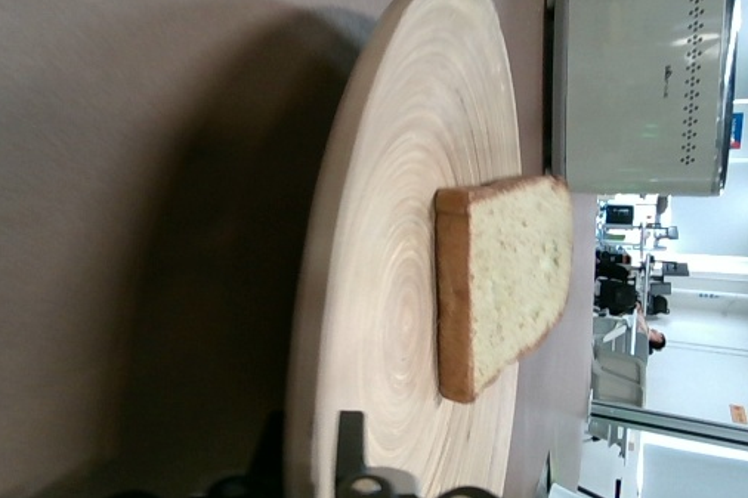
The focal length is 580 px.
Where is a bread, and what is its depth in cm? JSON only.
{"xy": [506, 229], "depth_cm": 30.8}
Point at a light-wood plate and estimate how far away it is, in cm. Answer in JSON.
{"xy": [427, 121], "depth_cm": 25.6}
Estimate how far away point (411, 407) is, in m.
0.270
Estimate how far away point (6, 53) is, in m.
0.115
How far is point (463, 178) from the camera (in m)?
0.308
